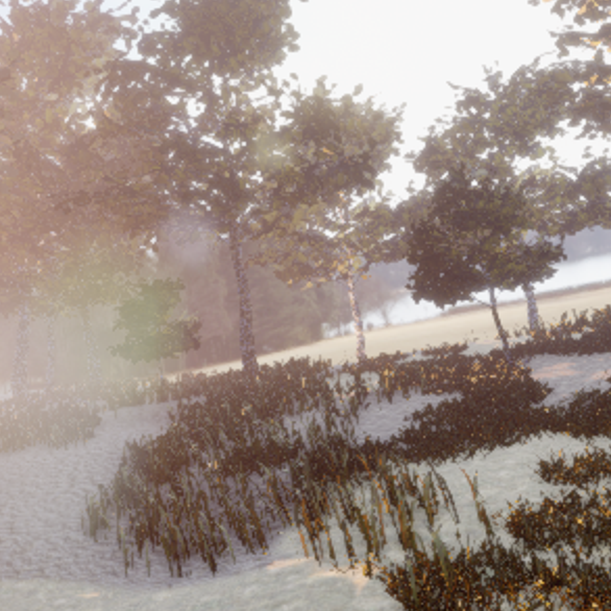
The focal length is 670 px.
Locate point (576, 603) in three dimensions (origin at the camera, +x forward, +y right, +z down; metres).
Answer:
(11.06, 3.81, 4.12)

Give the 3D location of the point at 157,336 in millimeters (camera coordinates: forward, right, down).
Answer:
(47916, -10780, 1882)

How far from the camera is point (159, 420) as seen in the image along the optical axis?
38.2 metres

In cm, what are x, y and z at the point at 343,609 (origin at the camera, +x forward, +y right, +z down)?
(1203, 50, 476)

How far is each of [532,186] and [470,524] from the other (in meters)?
44.8

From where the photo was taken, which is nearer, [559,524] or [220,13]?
[559,524]

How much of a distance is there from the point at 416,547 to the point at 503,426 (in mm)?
8262

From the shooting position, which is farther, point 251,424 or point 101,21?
point 101,21

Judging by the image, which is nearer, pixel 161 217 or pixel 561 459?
pixel 561 459

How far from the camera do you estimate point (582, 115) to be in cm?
4467

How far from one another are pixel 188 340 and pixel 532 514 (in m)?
34.4

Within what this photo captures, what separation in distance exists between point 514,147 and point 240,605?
41.5 metres

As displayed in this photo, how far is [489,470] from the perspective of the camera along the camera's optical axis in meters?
18.1

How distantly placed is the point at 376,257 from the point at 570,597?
4230cm

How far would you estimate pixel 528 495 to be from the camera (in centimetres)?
1577

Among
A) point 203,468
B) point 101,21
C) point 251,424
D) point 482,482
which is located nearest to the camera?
point 482,482

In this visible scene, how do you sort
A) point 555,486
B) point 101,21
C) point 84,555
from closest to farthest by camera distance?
1. point 555,486
2. point 84,555
3. point 101,21

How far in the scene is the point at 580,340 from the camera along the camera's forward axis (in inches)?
1369

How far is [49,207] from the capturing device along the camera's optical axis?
163ft

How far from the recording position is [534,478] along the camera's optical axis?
1678 cm

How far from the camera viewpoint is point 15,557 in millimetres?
18703

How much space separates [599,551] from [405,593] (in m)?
3.67

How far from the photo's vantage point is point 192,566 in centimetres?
1708
